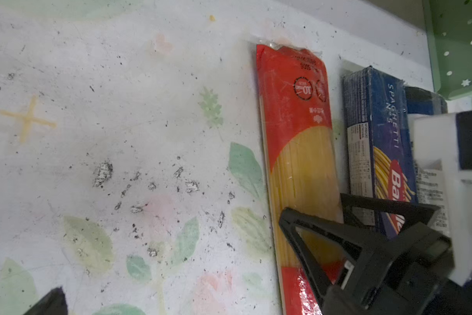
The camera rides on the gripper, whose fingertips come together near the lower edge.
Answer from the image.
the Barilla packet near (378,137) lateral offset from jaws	Right: 0.184 meters.
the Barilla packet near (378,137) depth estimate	0.267 meters.
